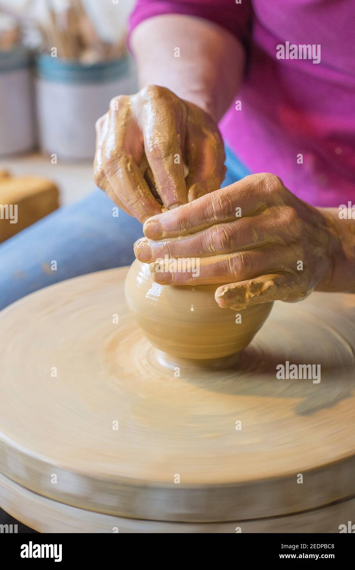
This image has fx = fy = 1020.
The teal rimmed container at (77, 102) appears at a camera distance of 1.871 metres.
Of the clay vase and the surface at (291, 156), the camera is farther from the surface at (291, 156).
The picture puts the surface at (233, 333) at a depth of 0.675 metres.
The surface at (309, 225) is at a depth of 0.668 metres.
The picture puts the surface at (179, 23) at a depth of 0.914 metres.
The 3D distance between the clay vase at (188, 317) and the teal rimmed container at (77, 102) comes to 1.271 metres.
